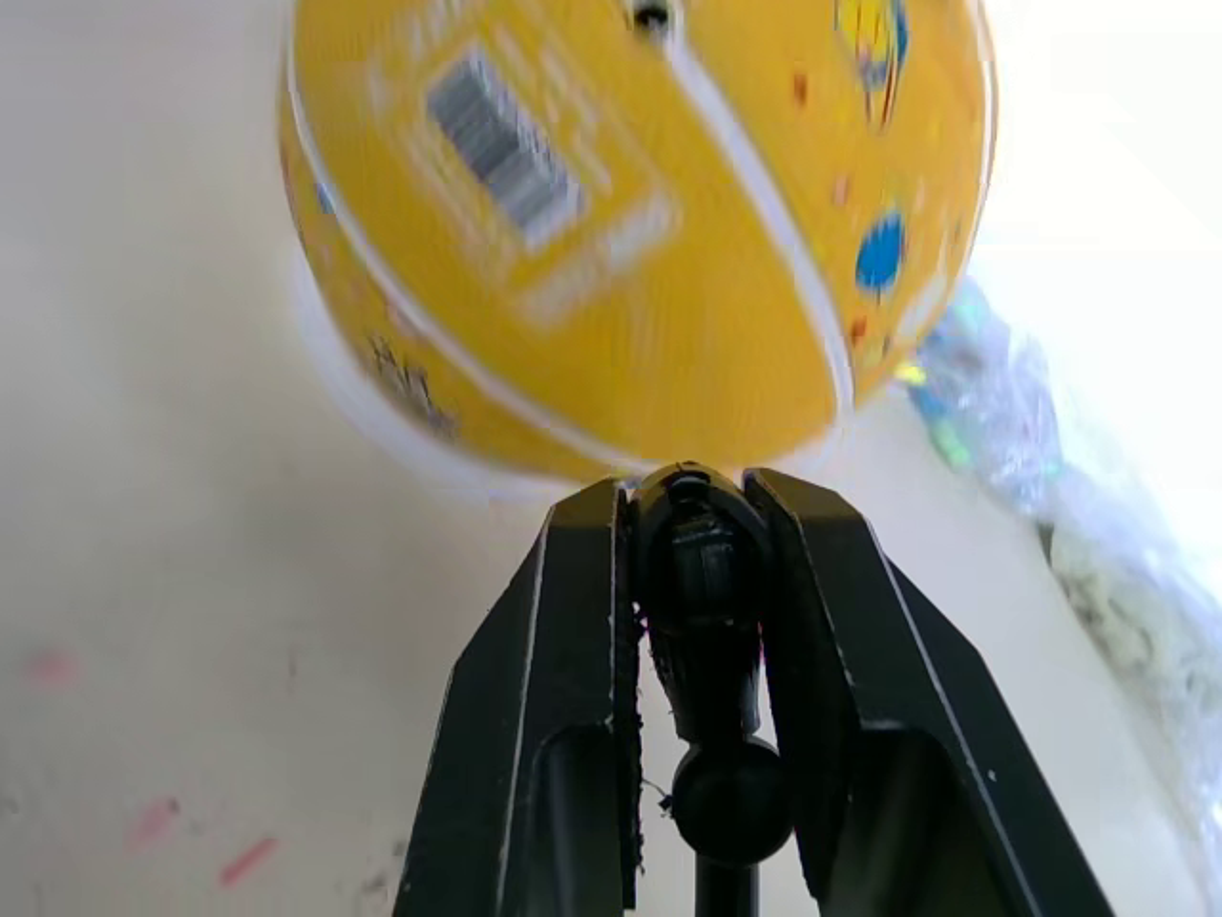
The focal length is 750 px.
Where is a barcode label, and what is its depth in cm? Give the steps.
Location: (478, 113)
Edge pixels: (447, 73), (563, 228)
Size in pixels = √((563 - 447)² + (228 - 73)²) = 194 px
Actual size ≈ 3.0 cm
Depth = focal length × actual size / size in pixels = 750 × 3.0 / 194 = 11.6 cm
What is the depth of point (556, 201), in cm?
12.0
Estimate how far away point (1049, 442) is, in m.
0.54
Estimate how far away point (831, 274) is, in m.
0.13
